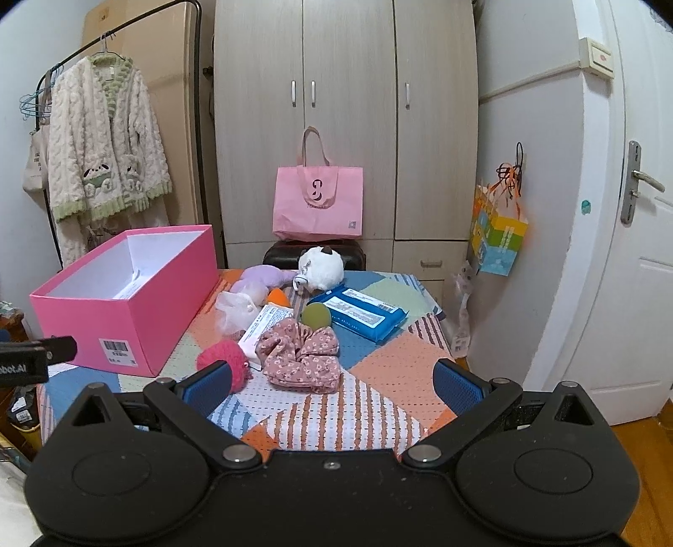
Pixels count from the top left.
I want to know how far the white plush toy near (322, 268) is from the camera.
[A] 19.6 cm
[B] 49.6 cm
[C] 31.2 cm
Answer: B
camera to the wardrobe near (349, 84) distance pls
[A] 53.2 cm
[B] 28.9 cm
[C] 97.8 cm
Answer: C
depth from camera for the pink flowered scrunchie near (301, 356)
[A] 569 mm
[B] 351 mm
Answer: B
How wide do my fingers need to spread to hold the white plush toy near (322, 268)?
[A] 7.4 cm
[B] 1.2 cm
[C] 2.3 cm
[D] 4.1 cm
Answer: A
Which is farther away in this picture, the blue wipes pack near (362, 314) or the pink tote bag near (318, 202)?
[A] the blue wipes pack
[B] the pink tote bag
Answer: B
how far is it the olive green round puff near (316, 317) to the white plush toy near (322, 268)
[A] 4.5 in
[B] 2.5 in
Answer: A
